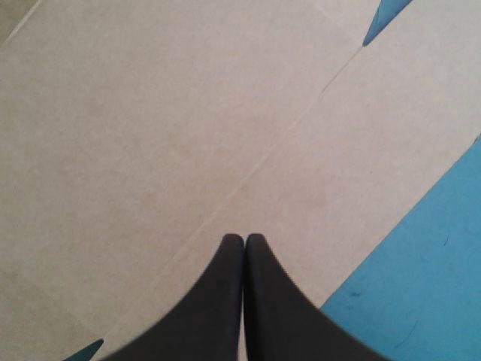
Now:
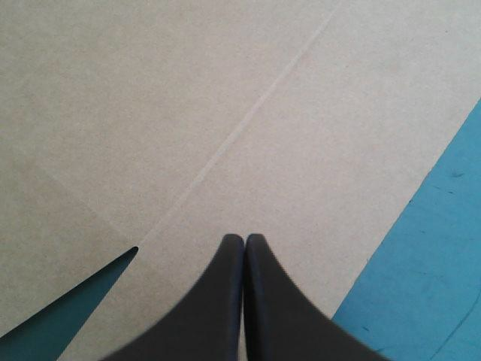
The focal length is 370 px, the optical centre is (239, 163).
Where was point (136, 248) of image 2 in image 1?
[101, 341]
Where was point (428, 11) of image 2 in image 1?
[358, 152]
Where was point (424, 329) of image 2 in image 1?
out of view
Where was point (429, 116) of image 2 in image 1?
[341, 252]
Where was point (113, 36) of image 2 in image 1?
[76, 158]
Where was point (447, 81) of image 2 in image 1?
[362, 221]
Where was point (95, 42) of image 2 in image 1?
[61, 163]
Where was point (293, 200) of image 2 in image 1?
hidden
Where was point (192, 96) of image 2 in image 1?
[145, 219]
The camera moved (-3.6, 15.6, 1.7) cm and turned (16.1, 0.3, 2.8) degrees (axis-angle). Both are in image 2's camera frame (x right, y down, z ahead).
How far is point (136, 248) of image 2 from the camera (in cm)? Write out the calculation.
Same point in image 1: (101, 341)
Lens distortion: small
Corrected for the turn = (101, 341) rotated by (-16.1, -0.3, -2.8) degrees = (83, 503)
Shift in y = 503 - 248 = 255 px
Pixels from centre = 503 - 163 = 340 px
Depth = (focal length * move down - pixels from centre * move ahead) / shift = (370 * 15.6 - 340 * 1.7) / 255 = (5772 - 578) / 255 = 5194 / 255 = 20.4 cm
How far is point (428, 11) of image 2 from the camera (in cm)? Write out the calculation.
Same point in image 1: (358, 152)
Lens distortion: small
Corrected for the turn = (358, 152) rotated by (-16.1, -0.3, -2.8) degrees = (361, 252)
Shift in y = 252 - 11 = 241 px
Pixels from centre = 252 - 163 = 89 px
Depth = (focal length * move down - pixels from centre * move ahead) / shift = (370 * 15.6 - 89 * 1.7) / 241 = (5772 - 151.3) / 241 = 5620.7 / 241 = 23.3 cm
